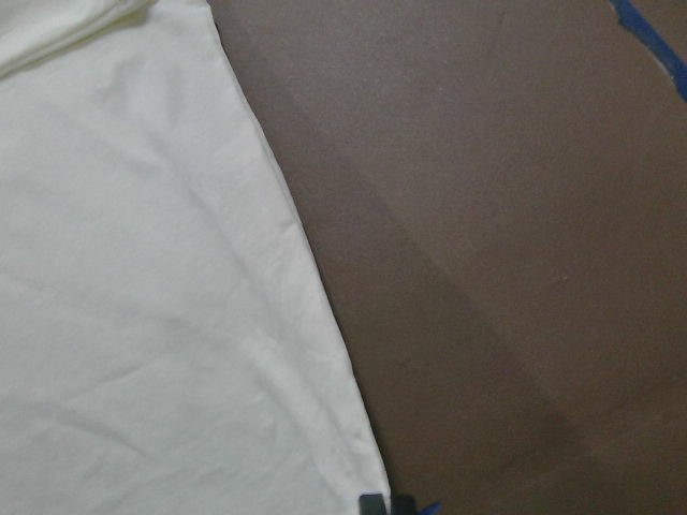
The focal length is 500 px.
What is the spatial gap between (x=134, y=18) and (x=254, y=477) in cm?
25.0

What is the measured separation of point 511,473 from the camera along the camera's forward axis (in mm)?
191

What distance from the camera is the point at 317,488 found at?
20.3cm

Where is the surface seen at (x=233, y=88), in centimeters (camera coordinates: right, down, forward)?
(-5.7, -8.6, 25.6)

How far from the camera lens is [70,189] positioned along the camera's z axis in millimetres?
259

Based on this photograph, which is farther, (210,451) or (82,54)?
(82,54)

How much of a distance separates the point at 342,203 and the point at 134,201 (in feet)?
0.35

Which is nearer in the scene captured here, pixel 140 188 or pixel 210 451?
pixel 210 451

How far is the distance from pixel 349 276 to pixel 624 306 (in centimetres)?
11.2

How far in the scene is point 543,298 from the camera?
8.02 inches

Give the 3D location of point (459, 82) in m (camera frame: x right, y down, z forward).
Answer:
(0.054, -0.082, 0.233)

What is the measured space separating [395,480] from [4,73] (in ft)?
1.00

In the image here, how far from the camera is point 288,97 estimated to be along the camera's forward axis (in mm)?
249

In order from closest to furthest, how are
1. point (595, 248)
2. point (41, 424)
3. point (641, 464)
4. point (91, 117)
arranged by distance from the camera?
point (641, 464)
point (595, 248)
point (41, 424)
point (91, 117)

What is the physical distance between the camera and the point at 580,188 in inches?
8.30

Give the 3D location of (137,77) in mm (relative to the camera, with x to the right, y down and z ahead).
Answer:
(-112, -97, 268)

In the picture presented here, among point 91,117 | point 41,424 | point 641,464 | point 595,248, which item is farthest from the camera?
point 91,117

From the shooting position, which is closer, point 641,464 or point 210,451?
point 641,464

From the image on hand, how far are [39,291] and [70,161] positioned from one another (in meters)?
0.07

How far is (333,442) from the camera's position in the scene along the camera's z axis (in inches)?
8.01

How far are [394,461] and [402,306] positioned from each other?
63 millimetres

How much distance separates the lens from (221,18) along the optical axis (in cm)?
26.8

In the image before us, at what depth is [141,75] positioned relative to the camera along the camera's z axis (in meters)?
0.27
